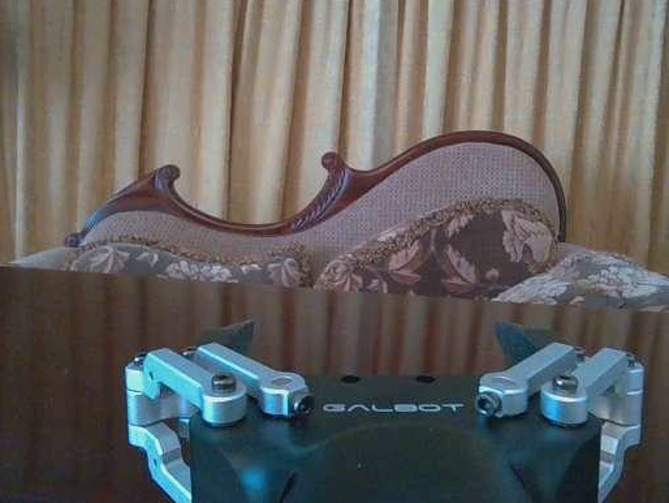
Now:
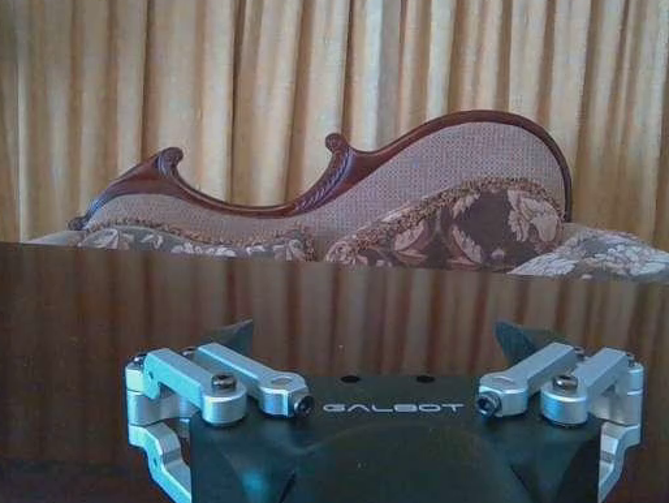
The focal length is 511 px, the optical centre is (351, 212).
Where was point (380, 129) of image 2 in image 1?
[376, 148]
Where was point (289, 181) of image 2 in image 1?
[285, 200]
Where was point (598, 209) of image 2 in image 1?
[592, 229]
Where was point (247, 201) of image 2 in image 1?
[244, 219]
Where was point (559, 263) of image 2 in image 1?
[551, 285]
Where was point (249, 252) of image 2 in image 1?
[244, 270]
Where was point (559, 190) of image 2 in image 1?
[553, 211]
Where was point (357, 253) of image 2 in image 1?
[352, 272]
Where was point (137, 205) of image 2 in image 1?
[133, 222]
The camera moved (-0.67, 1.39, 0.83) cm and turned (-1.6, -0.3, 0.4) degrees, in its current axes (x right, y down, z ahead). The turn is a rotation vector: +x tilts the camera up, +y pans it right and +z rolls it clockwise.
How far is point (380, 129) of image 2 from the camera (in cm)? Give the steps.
In image 1: (376, 148)
Lens distortion: small
Without the rotation = (376, 148) rotated by (1.6, 0.3, -0.4) degrees = (378, 133)
Shift in y = 133 - 129 = 4 px, too small to triangulate
Depth by eye: about 219.3 cm
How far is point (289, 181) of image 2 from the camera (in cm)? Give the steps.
In image 1: (285, 200)
Lens distortion: small
Without the rotation = (285, 200) rotated by (1.6, 0.3, -0.4) degrees = (288, 186)
Shift in y = 186 - 181 = 5 px, too small to triangulate
Depth by eye: about 227.3 cm
